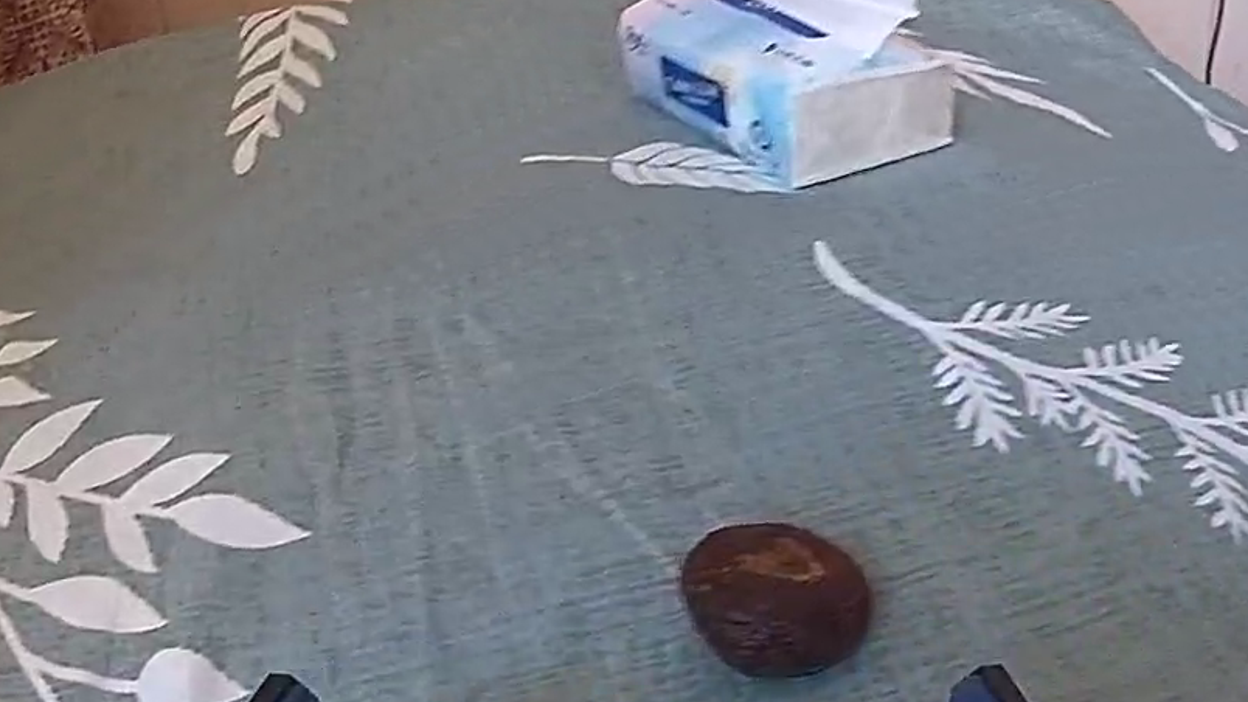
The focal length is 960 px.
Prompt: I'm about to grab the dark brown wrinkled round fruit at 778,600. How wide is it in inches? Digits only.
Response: 1.6

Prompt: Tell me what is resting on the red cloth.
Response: The cloth is grey-green, not red; a tissue pack and a dark brown round object are on it

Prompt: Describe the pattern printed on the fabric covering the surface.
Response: White leaves and branches

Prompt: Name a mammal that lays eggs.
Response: The platypus is a mammal that lays eggs.

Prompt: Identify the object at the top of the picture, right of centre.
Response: It is an opened pack of tissues with a tissue sticking out.

